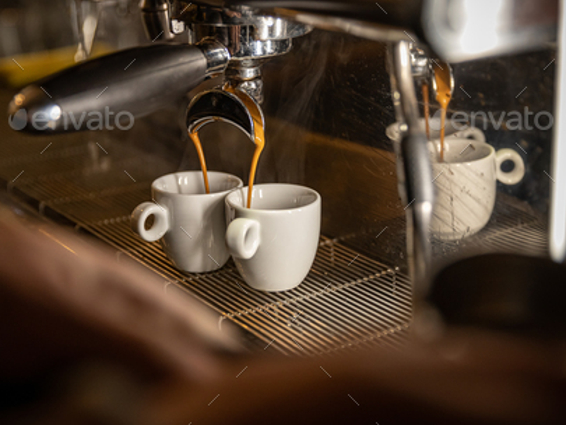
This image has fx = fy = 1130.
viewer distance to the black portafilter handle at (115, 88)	55.2 cm
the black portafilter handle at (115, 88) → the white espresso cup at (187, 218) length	15.5 cm
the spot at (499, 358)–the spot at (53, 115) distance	24.9 cm
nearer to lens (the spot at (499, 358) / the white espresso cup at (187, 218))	The spot at (499, 358)
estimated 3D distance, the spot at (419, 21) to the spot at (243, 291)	26.2 cm
